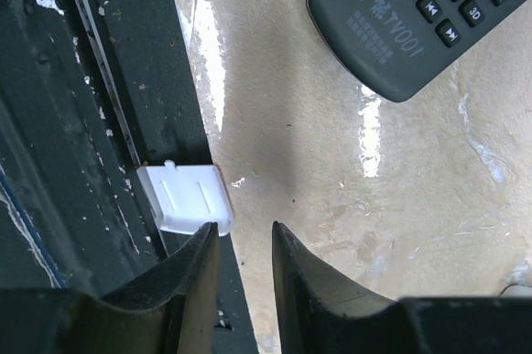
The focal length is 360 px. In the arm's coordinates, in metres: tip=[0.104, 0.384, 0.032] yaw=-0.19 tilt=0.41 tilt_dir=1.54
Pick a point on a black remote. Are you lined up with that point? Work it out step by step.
Black remote: at (396, 20)
Where the gripper would land: (248, 202)
Error right in the picture ≈ 0.046 m
Error up in the picture ≈ 0.079 m
Picture right, in the arm's axes = (cos(yaw), sin(yaw)) = (cos(-0.19), sin(-0.19)) = (0.982, -0.189)
Picture up, in the arm's axes = (-sin(yaw), cos(yaw)) = (0.189, 0.982)
Move = error right × picture right + error up × picture up = 0.046 × (0.982, -0.189) + 0.079 × (0.189, 0.982) = (0.060, 0.069) m
Target = tip + move = (0.104, 0.384) + (0.060, 0.069) = (0.164, 0.453) m
Length of the move = √(0.060² + 0.069²) = 0.091 m
Lined up (within 0.02 m)? 0.091 ≥ 0.02, so no
